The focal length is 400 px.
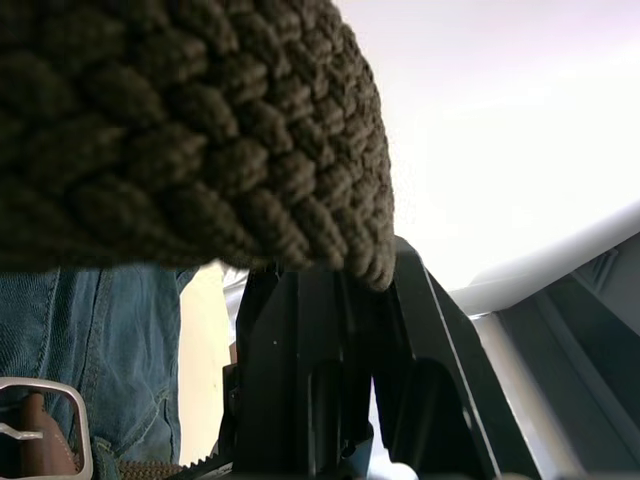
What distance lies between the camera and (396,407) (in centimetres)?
6.3

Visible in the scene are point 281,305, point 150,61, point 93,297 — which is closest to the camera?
point 150,61

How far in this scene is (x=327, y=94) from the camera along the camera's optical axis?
6.2cm

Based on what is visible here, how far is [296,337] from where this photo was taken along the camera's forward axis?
65 millimetres

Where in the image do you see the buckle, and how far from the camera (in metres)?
(46, 425), 0.128 metres

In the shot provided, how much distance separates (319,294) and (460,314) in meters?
0.025

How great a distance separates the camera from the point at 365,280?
65 millimetres

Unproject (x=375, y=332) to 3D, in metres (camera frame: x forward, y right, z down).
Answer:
(0.066, 0.010, 0.016)

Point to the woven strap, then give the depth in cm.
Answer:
(191, 139), 5.3 cm

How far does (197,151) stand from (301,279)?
0.100 ft

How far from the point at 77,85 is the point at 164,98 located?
1.1cm

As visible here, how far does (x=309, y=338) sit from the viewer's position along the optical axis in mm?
64

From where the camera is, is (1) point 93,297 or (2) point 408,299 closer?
(2) point 408,299

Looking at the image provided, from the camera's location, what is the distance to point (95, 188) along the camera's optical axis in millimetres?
50

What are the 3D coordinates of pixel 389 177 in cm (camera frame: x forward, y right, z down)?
(6.9, 1.2, -1.0)

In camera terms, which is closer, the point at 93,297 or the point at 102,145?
the point at 102,145

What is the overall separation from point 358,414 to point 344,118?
0.167 feet

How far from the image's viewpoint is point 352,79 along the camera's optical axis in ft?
0.218

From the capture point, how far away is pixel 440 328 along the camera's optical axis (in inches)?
2.52
